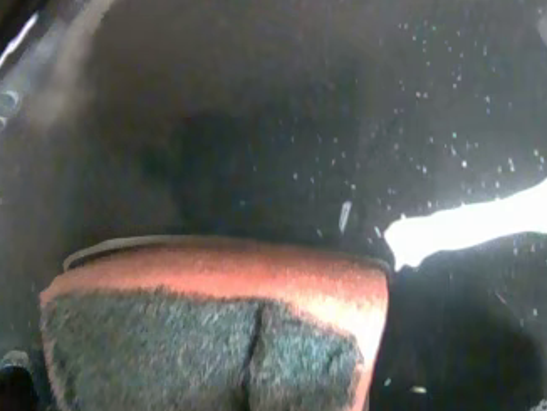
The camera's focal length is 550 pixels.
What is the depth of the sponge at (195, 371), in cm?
8.4
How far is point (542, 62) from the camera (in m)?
0.10
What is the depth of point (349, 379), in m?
0.08
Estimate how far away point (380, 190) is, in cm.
9.9
